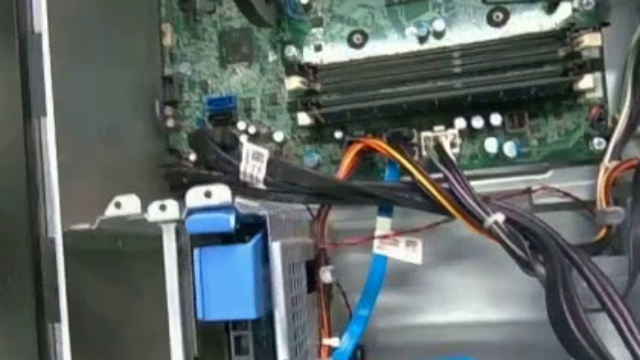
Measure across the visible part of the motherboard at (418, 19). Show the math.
Physical size ≈ 24.6 cm
Edge pixels: (162, 19), (601, 19)
Size in pixels = 601 - 162 = 439 px
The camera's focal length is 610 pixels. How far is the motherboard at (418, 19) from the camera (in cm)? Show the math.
Depth = focal length · physical size / size in pixels = 610 · 24.6 / 439 = 34.2 cm
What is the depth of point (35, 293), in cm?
21.9
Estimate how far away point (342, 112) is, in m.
0.321
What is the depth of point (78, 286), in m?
0.272
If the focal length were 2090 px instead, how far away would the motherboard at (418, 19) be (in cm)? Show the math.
Depth = focal length · physical size / size in pixels = 2090 · 24.6 / 439 = 117.1 cm
